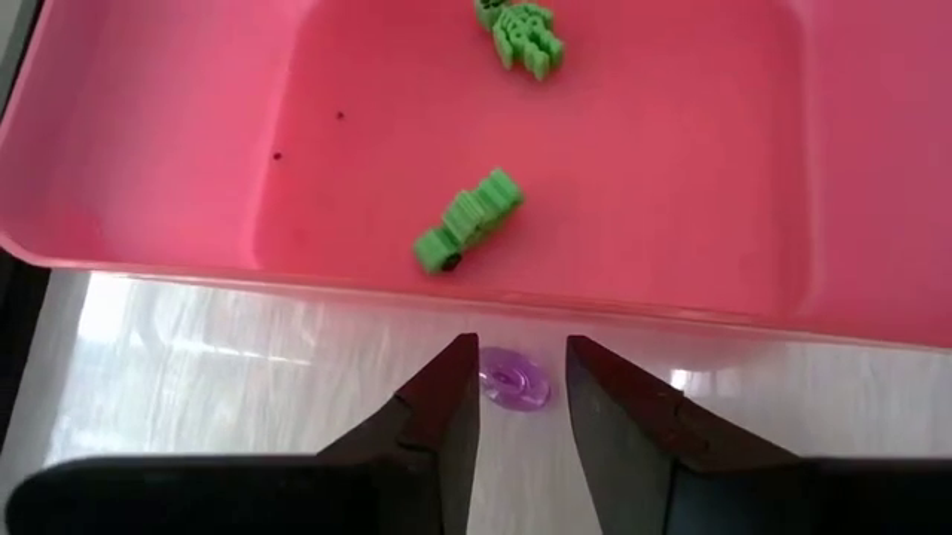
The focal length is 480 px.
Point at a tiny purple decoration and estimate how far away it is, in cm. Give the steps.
Position in the image: (513, 381)
Edge pixels: (514, 352), (514, 409)
Apparent span = 409 − 352 = 57 px
Real span ≈ 1.5 cm
Depth = focal length × real span ÷ apparent span = 480 × 1.5 ÷ 57 = 12.6 cm
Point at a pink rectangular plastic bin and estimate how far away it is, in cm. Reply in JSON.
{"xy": [246, 138], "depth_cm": 14.8}
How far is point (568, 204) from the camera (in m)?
0.142
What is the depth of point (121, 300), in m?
0.155
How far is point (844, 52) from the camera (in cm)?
14.2
